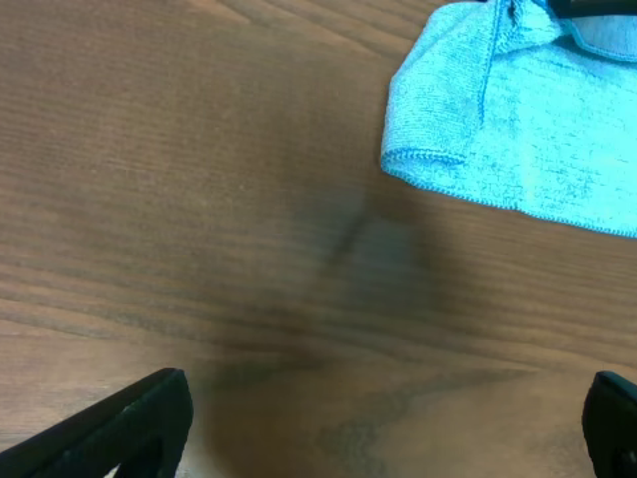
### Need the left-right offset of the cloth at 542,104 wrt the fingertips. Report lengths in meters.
That's 0.106 m right.

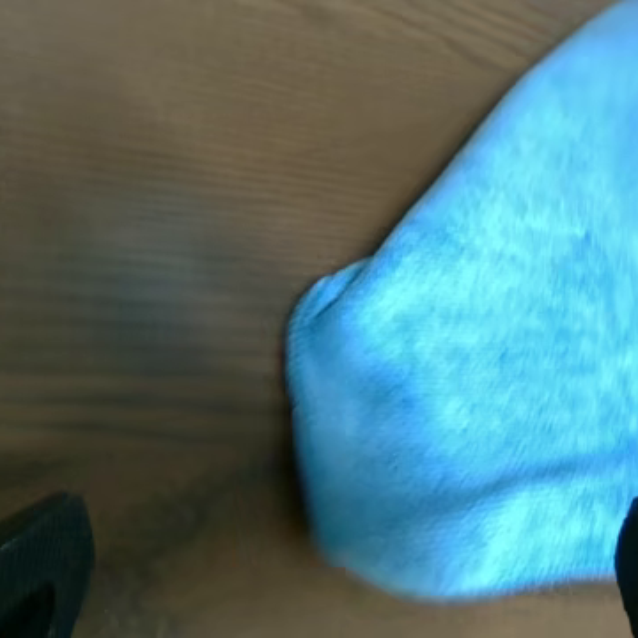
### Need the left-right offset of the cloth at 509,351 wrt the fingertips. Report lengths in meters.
That's 0.062 m right.

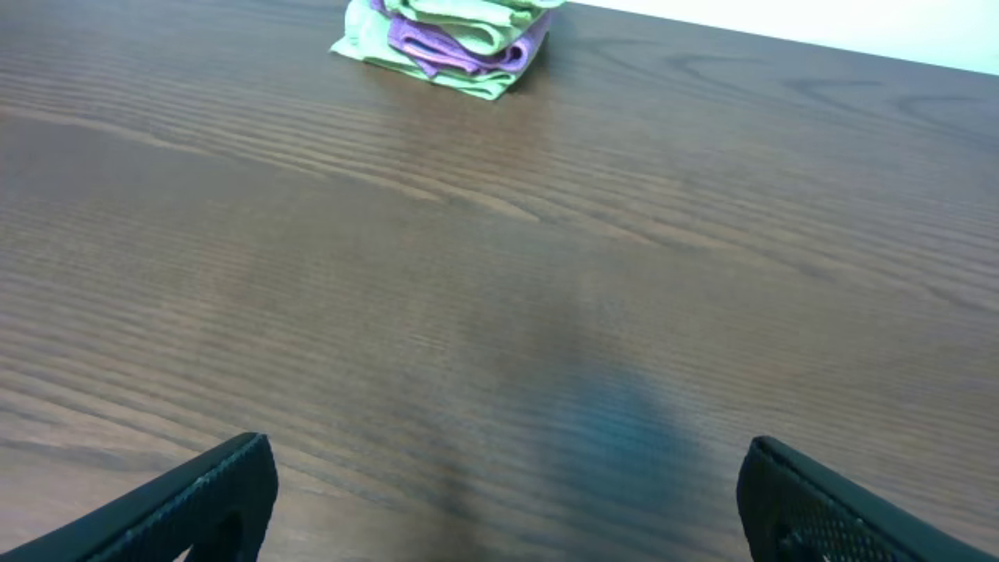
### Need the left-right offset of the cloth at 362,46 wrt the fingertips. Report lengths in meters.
That's 0.116 m left.

